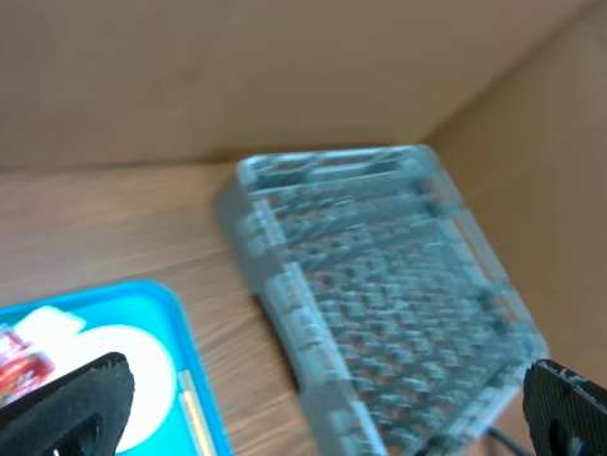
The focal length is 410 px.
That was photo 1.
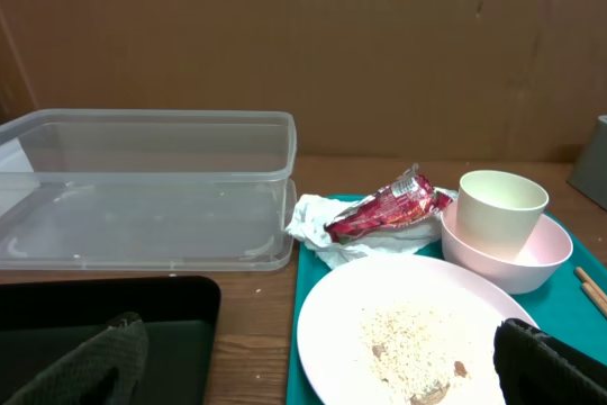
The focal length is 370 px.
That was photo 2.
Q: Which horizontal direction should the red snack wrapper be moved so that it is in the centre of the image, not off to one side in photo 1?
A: right
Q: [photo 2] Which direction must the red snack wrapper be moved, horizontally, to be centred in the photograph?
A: left
